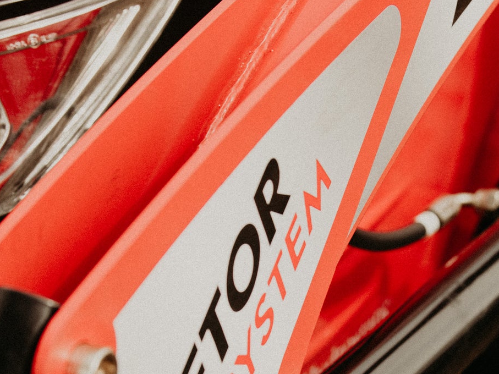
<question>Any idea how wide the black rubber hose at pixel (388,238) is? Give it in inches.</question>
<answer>0.5 inches</answer>
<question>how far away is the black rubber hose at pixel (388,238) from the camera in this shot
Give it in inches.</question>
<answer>48.7 inches</answer>
